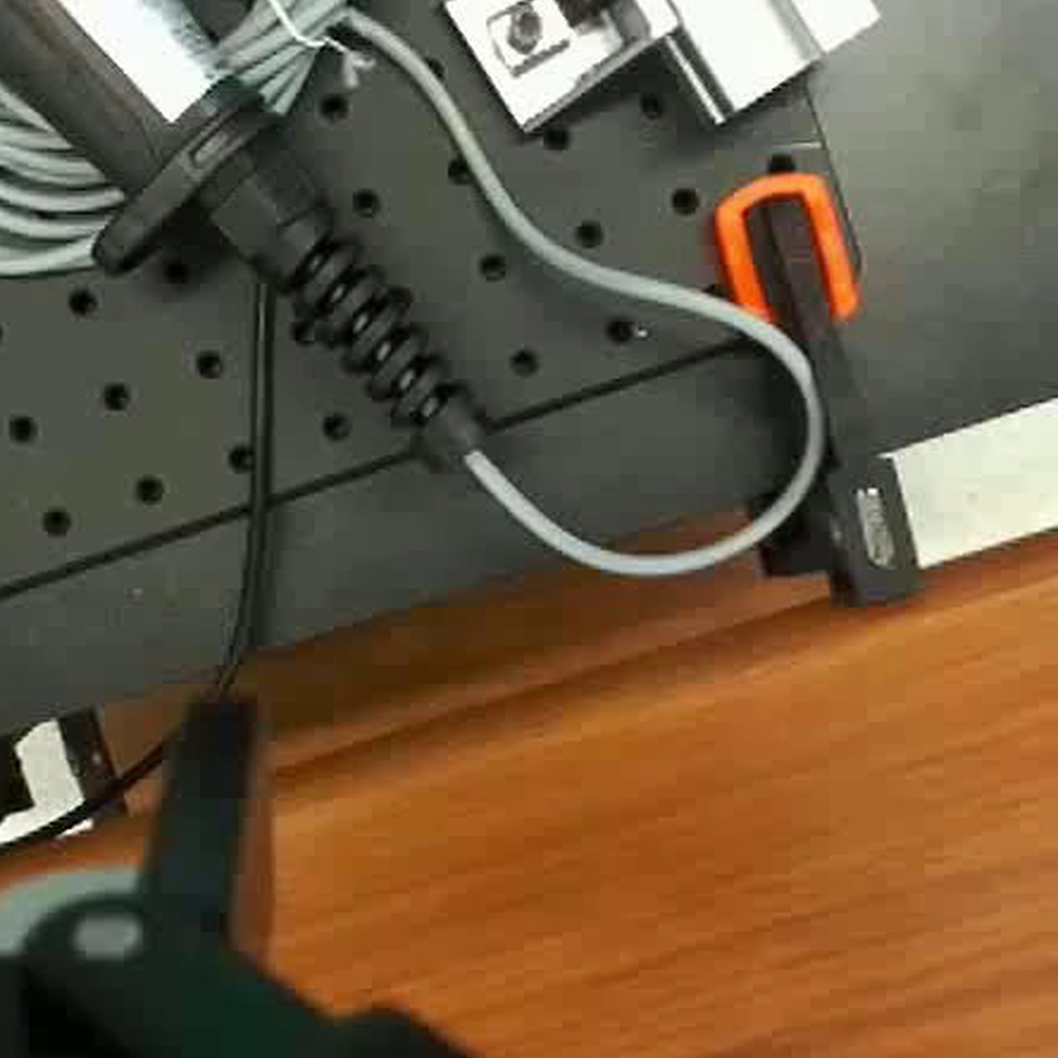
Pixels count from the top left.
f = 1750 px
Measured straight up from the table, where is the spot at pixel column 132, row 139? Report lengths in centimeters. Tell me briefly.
Its height is 1.6cm.
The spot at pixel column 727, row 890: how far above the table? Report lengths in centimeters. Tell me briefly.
Its height is 0.0cm.
